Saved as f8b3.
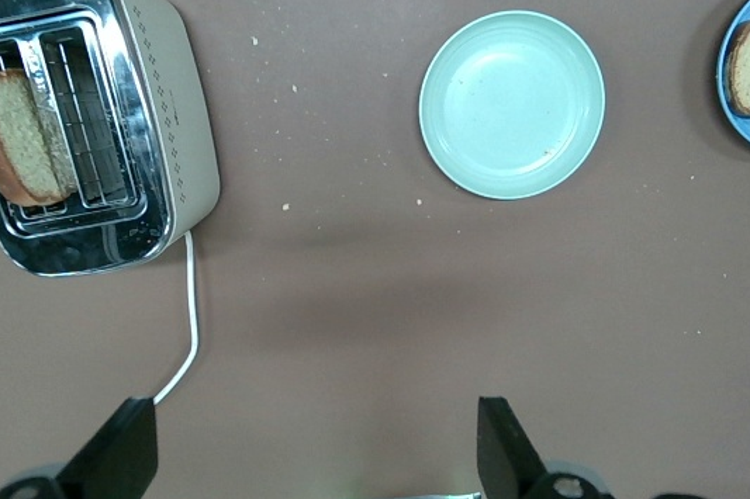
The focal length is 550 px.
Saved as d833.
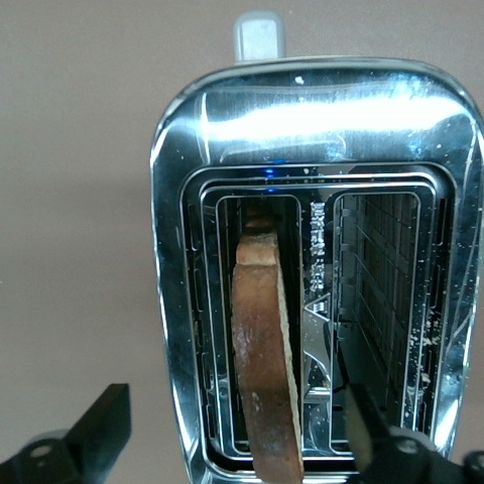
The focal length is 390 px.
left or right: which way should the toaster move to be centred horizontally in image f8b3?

right

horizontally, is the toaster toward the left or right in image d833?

right

